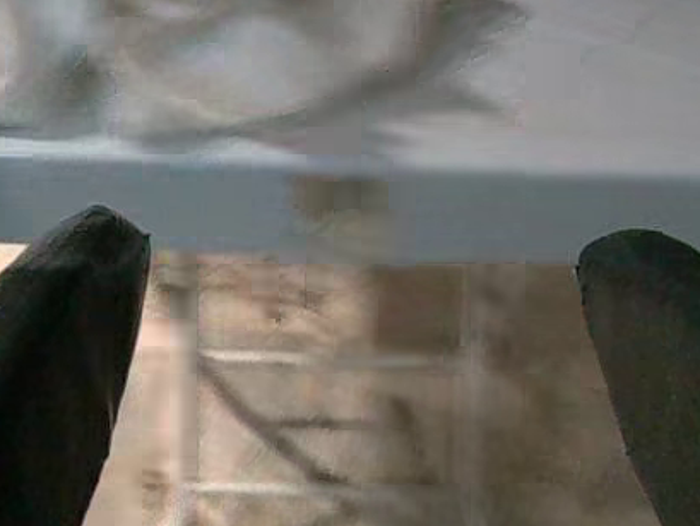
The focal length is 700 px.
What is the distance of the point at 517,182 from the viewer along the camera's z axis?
220mm

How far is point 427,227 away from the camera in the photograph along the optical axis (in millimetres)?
230

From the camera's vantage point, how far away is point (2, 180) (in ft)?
0.741

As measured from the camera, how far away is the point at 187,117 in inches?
8.89

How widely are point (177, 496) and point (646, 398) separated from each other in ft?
3.250

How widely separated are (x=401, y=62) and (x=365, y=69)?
2.0 centimetres

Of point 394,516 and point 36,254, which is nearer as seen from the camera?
point 36,254

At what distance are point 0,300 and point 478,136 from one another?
0.615 feet

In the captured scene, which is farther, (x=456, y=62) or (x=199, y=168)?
(x=456, y=62)

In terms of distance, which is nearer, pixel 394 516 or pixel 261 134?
pixel 261 134

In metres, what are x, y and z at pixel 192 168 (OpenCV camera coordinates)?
(-0.051, -0.030, 0.220)

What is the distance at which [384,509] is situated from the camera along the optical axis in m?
0.967

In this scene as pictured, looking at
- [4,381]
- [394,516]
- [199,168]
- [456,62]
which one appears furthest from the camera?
[394,516]

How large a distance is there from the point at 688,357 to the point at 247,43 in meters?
0.184

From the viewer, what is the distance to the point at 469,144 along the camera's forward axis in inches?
8.99

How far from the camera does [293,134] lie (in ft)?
0.753

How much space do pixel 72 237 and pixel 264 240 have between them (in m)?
0.154

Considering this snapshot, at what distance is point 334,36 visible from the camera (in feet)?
0.770

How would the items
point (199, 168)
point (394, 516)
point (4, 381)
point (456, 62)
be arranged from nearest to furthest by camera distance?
1. point (4, 381)
2. point (199, 168)
3. point (456, 62)
4. point (394, 516)

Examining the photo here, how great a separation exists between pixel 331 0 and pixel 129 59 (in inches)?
2.82

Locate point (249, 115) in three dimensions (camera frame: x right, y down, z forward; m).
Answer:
(-0.034, -0.050, 0.229)

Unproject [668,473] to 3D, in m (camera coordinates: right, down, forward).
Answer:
(0.036, 0.024, 0.082)

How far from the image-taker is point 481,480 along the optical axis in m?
1.003
